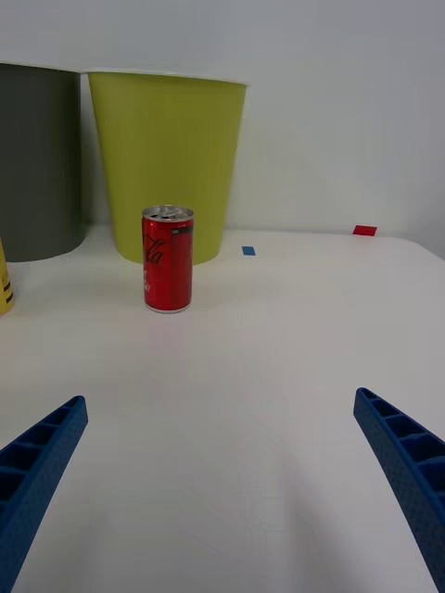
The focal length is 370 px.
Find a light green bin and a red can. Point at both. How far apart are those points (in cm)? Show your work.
Light green bin: pixel (167, 157), depth ≈ 42.3 cm
Red can: pixel (168, 258), depth ≈ 35.9 cm
Offset in the image plane ≈ 12.6 cm
Depth offset = 42.3 − 35.9 = 6.4 cm
Total distance = √(offset in the image plane² + depth offset²) = √(12.6² + 6.4²) = 14.1 cm
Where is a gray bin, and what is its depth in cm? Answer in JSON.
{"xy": [37, 162], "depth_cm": 43.7}
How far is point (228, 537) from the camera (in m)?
0.198
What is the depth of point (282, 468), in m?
0.239
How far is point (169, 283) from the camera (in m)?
0.373
